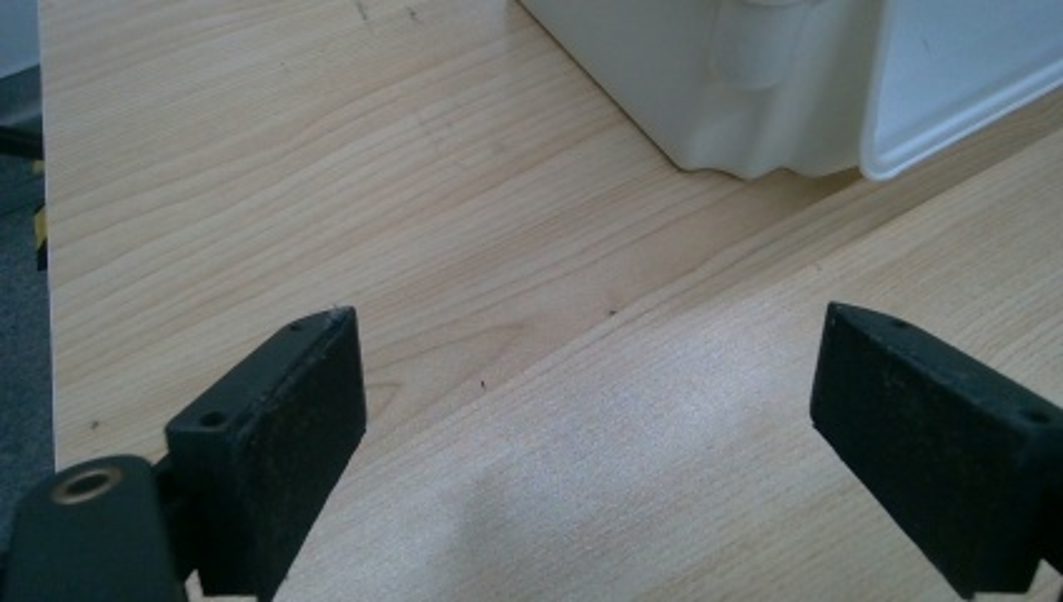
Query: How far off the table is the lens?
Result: about 147 mm
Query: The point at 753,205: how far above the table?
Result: about 0 mm
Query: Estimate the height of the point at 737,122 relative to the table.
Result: about 28 mm
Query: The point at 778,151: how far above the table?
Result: about 16 mm
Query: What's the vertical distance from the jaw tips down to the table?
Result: about 45 mm
